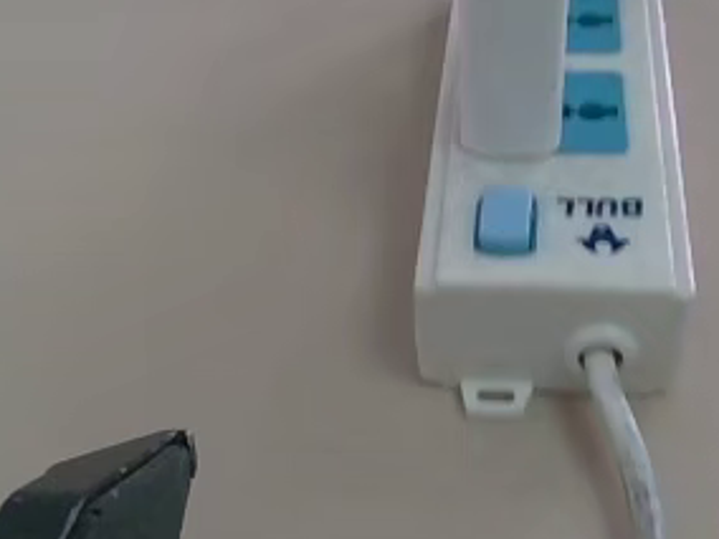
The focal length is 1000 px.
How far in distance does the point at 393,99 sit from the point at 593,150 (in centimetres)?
9.6

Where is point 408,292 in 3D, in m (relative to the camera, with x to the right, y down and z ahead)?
(0.012, 0.006, 0.245)

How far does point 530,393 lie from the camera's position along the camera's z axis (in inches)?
8.53

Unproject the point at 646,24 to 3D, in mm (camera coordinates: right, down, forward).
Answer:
(71, -60, 249)

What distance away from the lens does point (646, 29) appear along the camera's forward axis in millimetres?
247

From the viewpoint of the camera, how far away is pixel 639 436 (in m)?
0.194

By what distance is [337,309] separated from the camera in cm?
24.2

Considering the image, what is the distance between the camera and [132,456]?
9.1cm

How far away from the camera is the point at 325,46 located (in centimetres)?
32.3

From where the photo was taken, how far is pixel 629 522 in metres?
0.193

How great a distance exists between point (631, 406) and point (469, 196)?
5.8cm

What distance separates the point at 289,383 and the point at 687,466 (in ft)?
0.293

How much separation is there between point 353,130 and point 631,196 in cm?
10.6

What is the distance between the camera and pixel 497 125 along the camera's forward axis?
8.46 inches

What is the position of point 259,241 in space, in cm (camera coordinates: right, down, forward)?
(-2.5, -0.7, 26.2)

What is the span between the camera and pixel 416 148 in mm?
284
